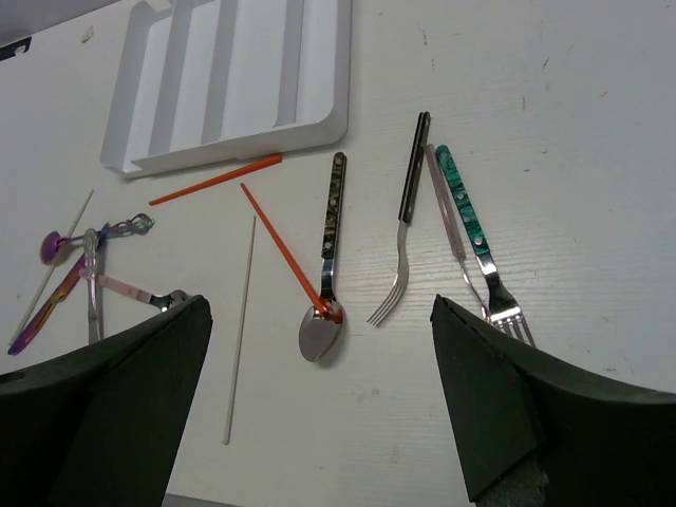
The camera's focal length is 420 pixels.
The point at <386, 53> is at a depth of 45 cm.
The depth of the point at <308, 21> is 49 cm.
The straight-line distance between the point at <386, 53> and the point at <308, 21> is 12 cm.
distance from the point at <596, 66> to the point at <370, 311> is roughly 30 cm
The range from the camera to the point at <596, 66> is 36 cm.
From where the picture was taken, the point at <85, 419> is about 8 cm away.
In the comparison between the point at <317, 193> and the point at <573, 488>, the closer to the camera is the point at <573, 488>.
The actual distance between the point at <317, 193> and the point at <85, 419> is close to 37 cm.
